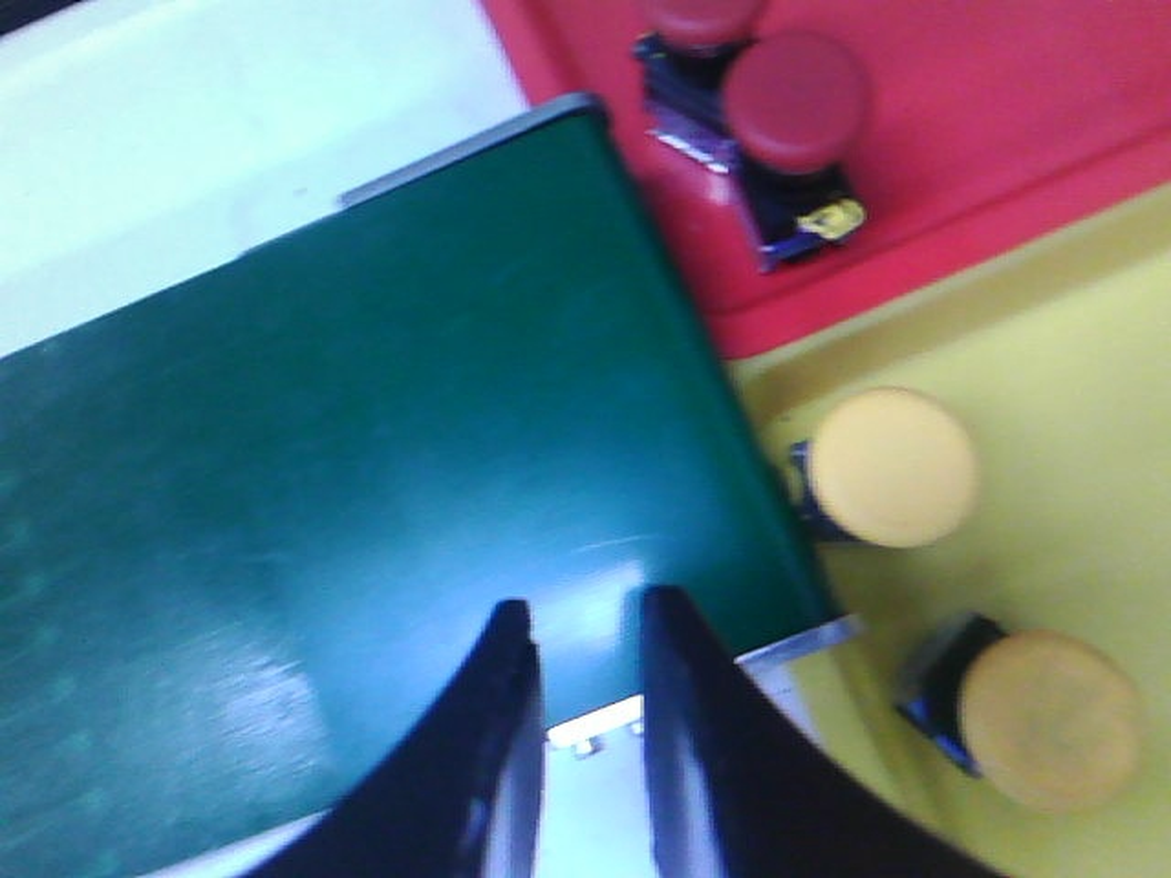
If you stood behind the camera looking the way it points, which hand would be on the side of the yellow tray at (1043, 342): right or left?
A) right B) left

A

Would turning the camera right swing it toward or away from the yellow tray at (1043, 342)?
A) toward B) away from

A

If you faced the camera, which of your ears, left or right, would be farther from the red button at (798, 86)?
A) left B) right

B

